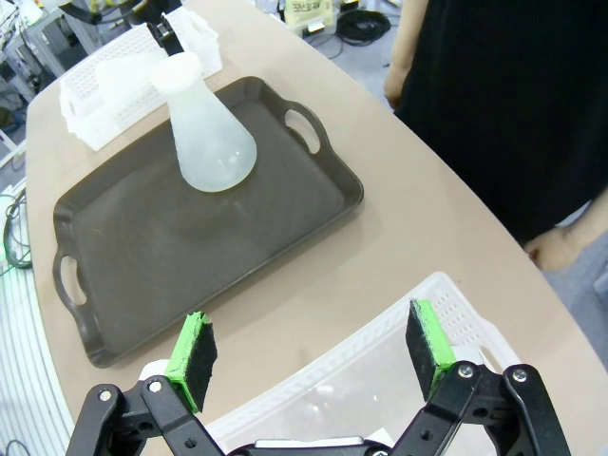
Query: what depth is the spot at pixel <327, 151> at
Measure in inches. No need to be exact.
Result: 16
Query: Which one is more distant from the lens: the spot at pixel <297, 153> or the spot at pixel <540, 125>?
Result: spot at pixel <297, 153>
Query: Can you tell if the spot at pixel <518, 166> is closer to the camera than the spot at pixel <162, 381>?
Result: No
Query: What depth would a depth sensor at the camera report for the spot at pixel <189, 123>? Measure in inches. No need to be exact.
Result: 13
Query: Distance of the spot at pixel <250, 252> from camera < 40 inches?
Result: Yes
